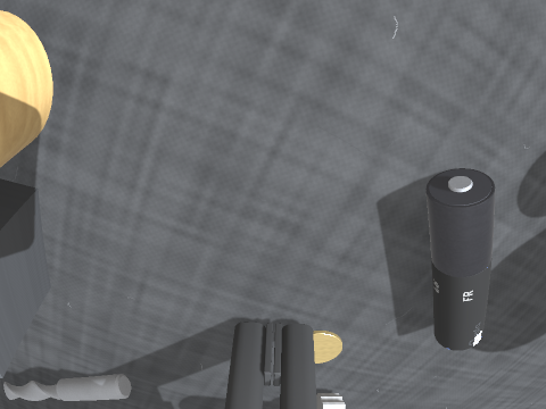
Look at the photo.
**Question:** What's the depth to the coin near [325, 345], in cm?
**Answer:** Approximately 14.9 cm.

**Question:** Could you estimate how far the battery near [461, 253] is from the camera, in cm?
**Answer:** Its depth is about 10.1 cm.

**Question:** Find the real distance, not the image one, between pixel [422, 124] and pixel [345, 42]. (Unit: cm)
**Answer:** My estimate is 3.3 cm.

